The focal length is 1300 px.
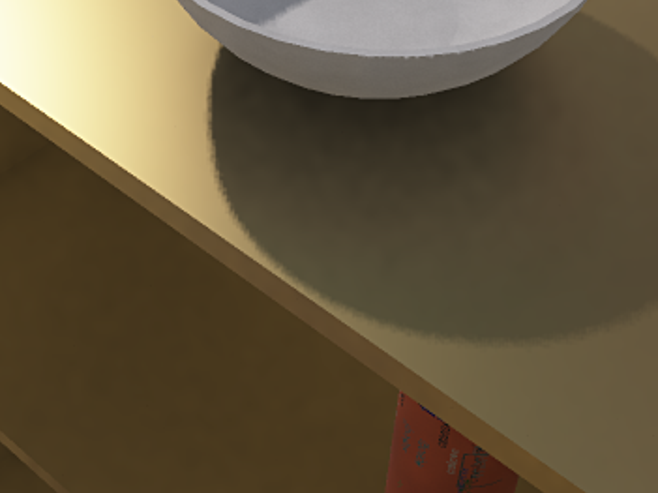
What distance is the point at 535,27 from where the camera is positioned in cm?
37.0

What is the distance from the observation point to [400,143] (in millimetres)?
405

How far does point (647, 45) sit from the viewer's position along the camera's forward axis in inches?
17.44

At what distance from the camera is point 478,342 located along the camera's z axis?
354 mm

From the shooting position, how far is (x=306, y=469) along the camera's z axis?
24.29 inches

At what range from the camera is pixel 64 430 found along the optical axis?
62.5 cm
